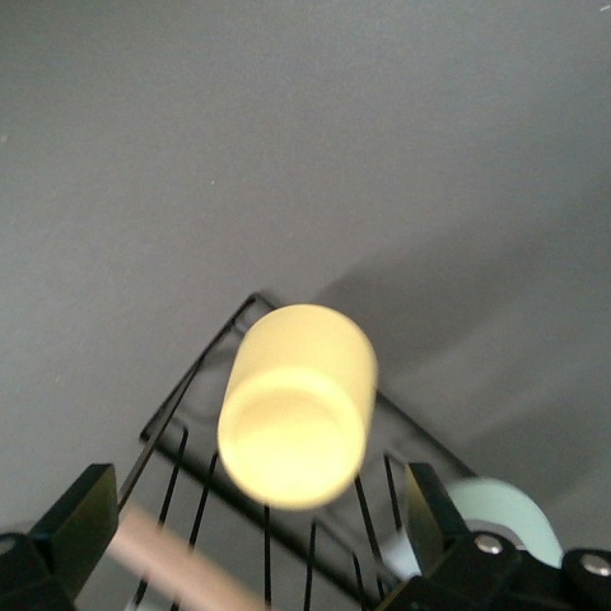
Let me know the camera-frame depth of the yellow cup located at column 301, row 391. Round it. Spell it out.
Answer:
Nineteen centimetres
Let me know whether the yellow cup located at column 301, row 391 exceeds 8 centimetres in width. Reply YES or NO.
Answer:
NO
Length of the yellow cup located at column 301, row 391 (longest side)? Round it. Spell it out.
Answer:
Ten centimetres
